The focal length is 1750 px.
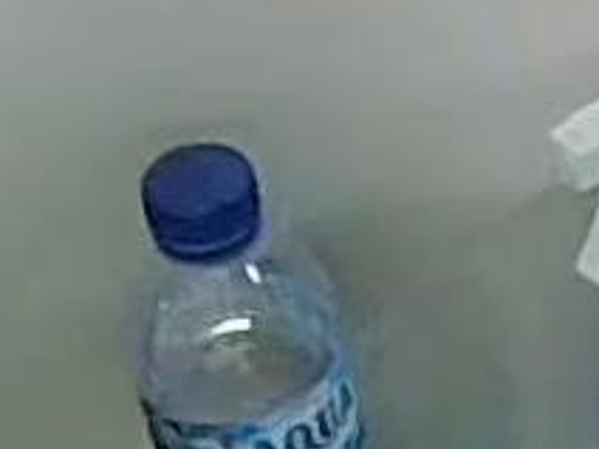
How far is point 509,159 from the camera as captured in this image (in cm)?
60.4

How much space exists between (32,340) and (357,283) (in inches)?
4.55

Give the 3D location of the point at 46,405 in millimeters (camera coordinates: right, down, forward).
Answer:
(-89, 65, 641)

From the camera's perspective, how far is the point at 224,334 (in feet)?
1.820

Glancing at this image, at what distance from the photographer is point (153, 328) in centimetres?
55.3

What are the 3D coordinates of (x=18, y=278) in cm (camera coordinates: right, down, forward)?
(-9.6, 1.9, 62.1)

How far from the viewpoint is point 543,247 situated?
0.615 metres

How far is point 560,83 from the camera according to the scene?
594mm

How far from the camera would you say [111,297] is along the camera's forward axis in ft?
2.047

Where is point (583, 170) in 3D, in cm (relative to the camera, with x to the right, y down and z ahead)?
(7.6, -1.5, 46.9)

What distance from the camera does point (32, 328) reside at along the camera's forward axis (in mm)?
627

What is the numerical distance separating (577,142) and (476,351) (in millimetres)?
190

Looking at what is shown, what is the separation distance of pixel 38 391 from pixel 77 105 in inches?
4.50

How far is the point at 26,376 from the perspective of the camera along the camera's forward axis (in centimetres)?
63.5

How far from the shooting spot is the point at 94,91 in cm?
57.8

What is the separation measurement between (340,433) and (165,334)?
0.215 feet

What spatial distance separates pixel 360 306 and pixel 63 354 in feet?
0.346

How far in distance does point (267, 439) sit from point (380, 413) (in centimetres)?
14.4
